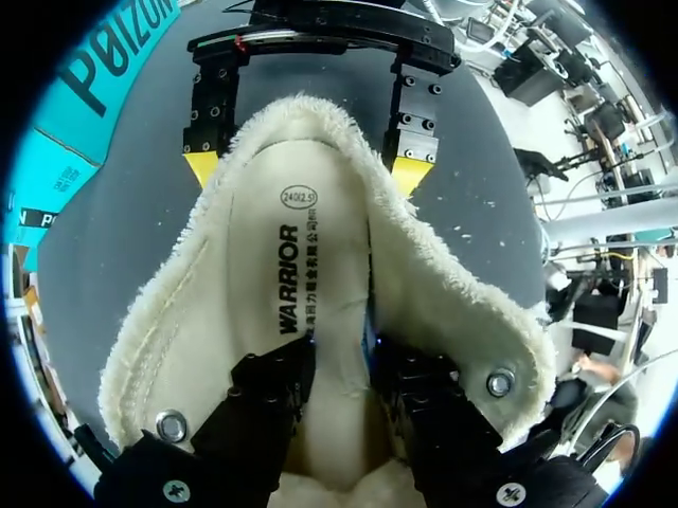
### How far is the surface at (x=441, y=158) from the fleece collar at (x=434, y=287)? Answer in cm. Leave out the unit.
11.2

### Say how far the surface at (x=474, y=292) is from the surface at (x=293, y=213). Answer in cm. Leave out the unit.
8.5

### In this image, is the fleece collar at (x=434, y=287) over 5 centimeters away from the camera? Yes or no?
yes

### From where this photo was taken, how far away is the surface at (x=474, y=292)? Answer in cm. Leave out the unit.
6.4

